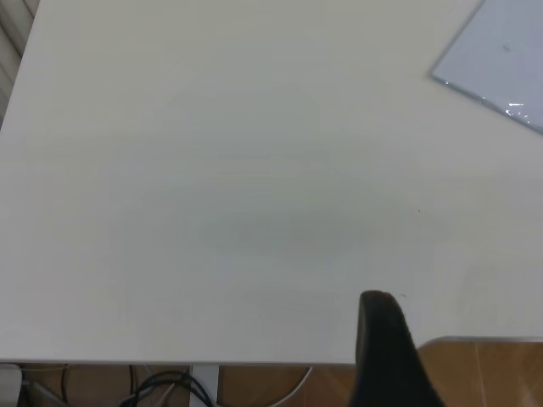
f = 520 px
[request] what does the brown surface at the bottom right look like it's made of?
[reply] It looks like wood or a wood-look laminate.
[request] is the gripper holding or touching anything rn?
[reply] It doesn't appear to be holding anything.
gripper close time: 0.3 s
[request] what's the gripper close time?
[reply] 0.3 s
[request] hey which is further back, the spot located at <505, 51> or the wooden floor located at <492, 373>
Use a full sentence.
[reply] Of the two, the spot located at <505, 51> and the wooden floor located at <492, 373>, the farther is the wooden floor.
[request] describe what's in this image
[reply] A mostly bare white tabletop seen from above, with a pale flat item at the top right, a dark gripper finger at the bottom, and cables below the table edge over a brown floor.
